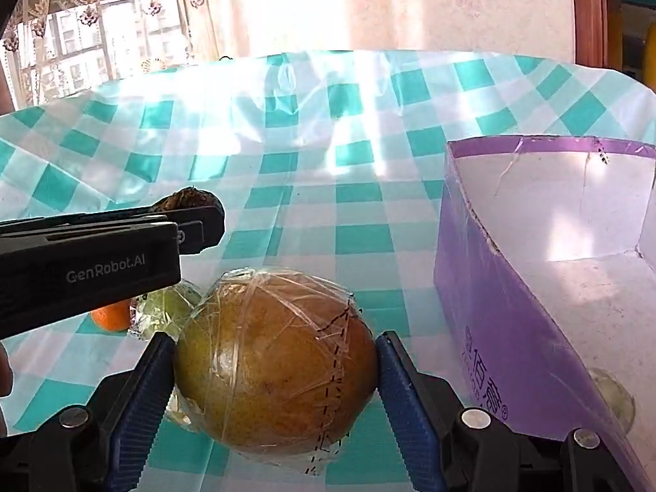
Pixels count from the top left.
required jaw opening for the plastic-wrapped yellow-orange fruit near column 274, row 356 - 5.7 centimetres.
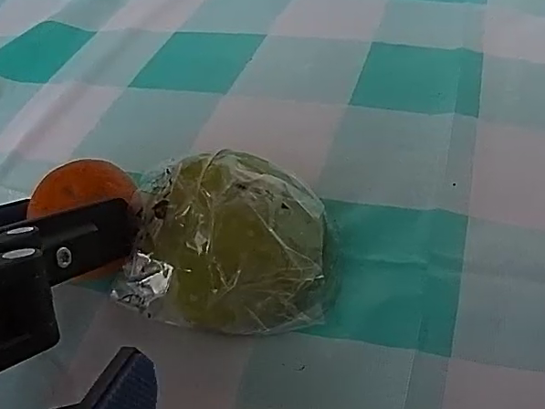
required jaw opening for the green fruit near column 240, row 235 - 5.5 centimetres.
